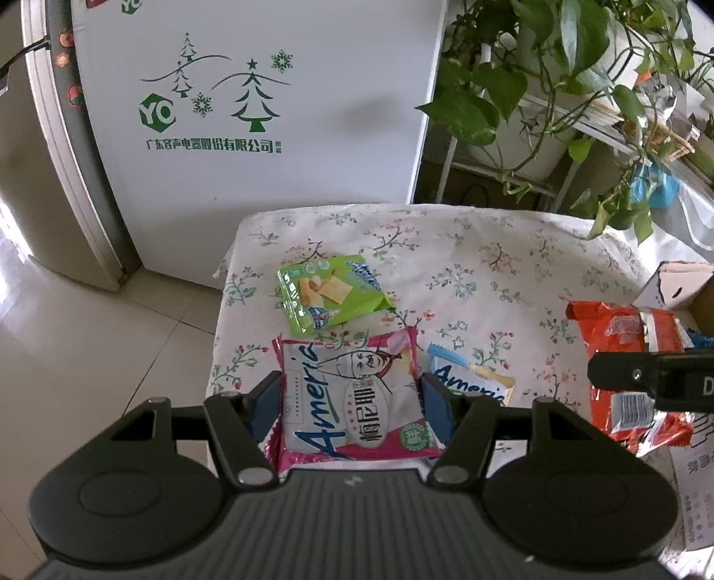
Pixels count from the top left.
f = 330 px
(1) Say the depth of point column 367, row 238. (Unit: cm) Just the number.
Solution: 33.4
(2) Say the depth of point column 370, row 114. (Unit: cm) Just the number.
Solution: 29.7
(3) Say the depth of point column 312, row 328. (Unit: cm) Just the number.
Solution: 24.1
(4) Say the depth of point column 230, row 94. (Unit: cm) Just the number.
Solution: 30.2
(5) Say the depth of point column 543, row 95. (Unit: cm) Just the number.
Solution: 26.4
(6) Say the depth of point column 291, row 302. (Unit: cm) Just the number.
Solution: 25.6
